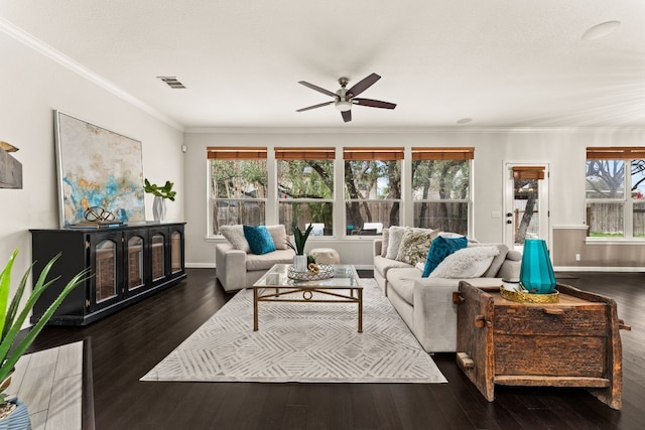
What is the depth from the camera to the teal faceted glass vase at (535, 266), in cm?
189.2
